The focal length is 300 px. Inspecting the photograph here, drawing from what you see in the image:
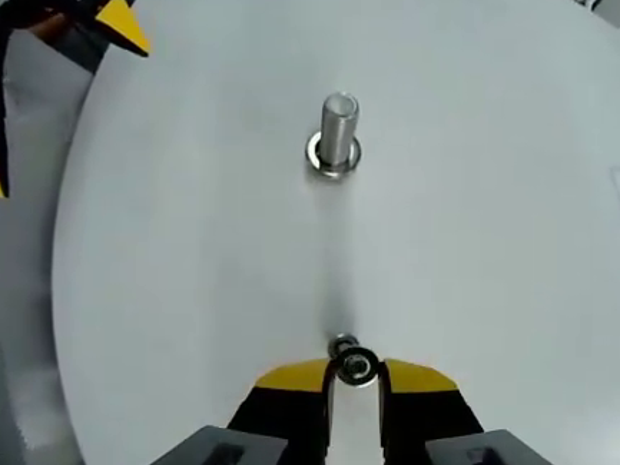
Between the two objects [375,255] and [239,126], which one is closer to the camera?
[375,255]

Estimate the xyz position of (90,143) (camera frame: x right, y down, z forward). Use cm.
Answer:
(-20.3, -7.8, 21.6)

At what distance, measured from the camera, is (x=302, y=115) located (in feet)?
0.709

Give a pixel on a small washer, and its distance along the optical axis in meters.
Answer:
(354, 366), 0.119 meters

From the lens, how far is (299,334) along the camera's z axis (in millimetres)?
179

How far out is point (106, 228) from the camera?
19.7cm

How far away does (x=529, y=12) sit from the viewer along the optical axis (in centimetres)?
27.5

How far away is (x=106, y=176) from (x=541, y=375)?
381 millimetres

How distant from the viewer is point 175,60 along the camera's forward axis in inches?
9.28

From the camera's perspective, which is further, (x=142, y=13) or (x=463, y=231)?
(x=142, y=13)

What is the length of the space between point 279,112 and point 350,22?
134mm

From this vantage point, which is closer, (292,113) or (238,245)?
(238,245)

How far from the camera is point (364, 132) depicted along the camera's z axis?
0.212 metres

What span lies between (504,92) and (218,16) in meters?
0.303

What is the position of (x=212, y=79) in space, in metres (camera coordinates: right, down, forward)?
(-0.086, -0.129, 0.227)

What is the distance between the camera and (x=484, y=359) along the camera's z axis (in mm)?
171

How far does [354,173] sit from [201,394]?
0.594 ft

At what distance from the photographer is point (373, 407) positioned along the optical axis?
0.544ft
